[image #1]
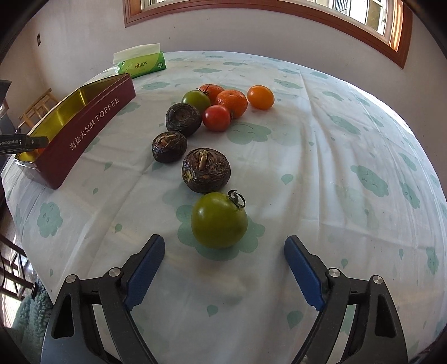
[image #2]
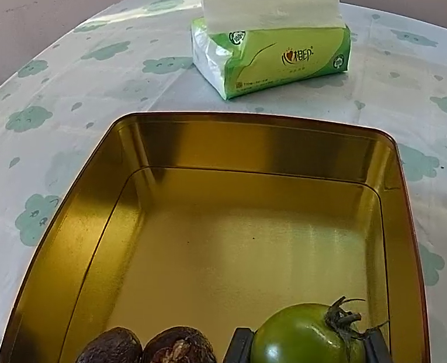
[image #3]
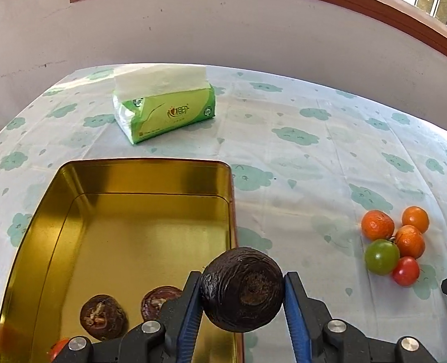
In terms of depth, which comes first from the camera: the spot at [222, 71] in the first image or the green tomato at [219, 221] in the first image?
the green tomato at [219, 221] in the first image
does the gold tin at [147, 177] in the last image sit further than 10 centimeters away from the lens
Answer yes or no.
yes
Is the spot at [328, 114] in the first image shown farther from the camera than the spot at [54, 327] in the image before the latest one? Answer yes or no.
yes
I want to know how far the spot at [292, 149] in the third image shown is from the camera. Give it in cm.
34.5 centimeters
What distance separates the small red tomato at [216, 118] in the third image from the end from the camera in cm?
17.4 centimeters
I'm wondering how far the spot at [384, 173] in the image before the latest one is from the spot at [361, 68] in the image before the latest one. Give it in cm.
19.8 centimeters
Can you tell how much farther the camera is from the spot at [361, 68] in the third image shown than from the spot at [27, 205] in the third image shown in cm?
44.5 centimeters
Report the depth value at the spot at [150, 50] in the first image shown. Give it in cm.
31.1 centimeters
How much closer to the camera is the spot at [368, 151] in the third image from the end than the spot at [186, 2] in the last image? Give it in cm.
45.6 centimeters
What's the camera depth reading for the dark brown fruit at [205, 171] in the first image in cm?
13.0 centimeters
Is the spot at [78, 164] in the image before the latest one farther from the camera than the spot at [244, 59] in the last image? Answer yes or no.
no
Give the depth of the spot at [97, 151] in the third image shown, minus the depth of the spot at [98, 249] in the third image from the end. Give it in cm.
20.9 centimeters
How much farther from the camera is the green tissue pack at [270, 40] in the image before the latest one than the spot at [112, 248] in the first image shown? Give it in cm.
18.6 centimeters
